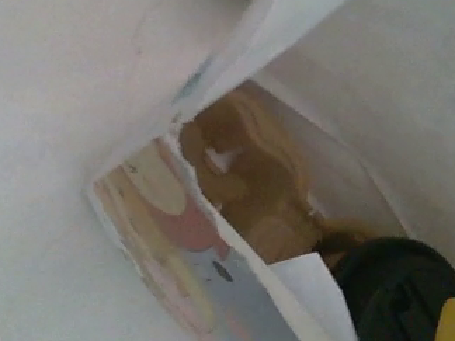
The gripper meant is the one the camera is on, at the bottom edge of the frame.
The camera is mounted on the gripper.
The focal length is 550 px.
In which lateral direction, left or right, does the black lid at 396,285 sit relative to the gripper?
right

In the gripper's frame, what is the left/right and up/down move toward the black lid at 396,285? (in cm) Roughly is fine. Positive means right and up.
(9, -11)

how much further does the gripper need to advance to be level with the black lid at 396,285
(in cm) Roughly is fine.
13

